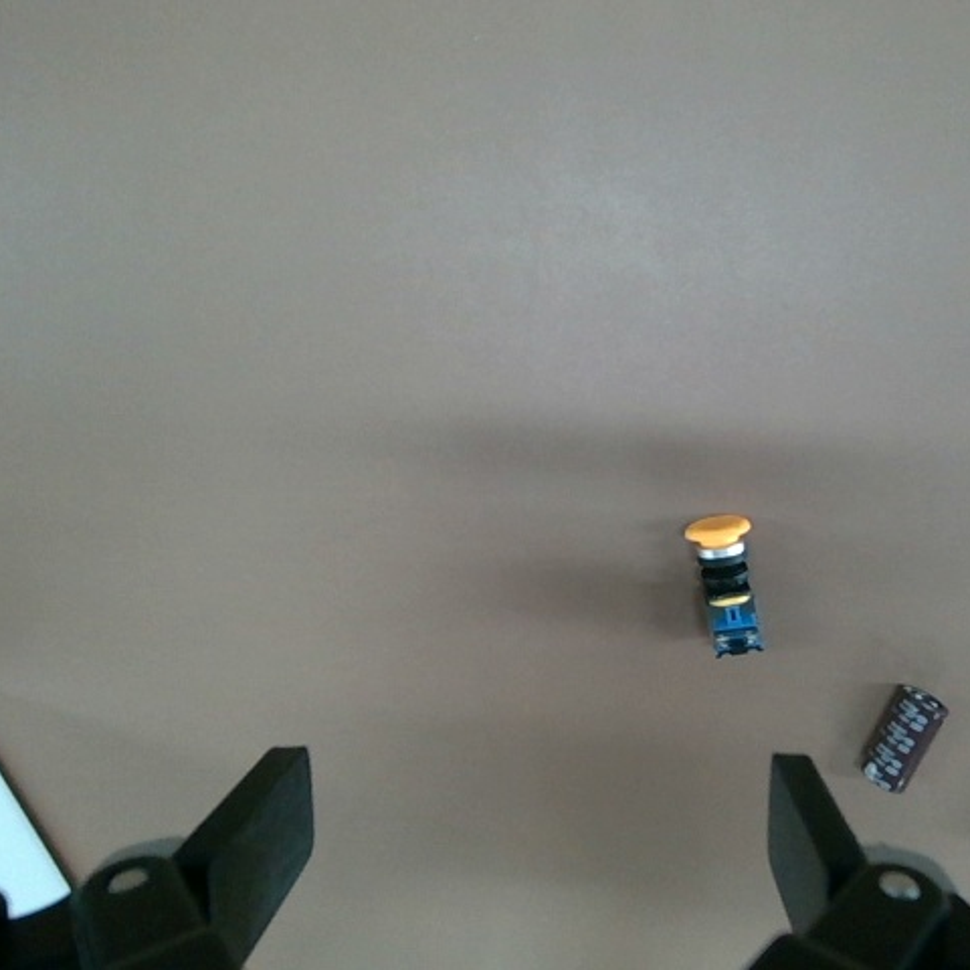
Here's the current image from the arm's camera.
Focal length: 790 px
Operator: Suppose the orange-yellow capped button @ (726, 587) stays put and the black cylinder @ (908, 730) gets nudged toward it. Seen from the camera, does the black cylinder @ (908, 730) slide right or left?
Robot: Left.
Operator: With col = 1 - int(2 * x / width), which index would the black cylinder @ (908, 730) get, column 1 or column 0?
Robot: Column 0.
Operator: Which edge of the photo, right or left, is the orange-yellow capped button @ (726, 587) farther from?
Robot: Left.
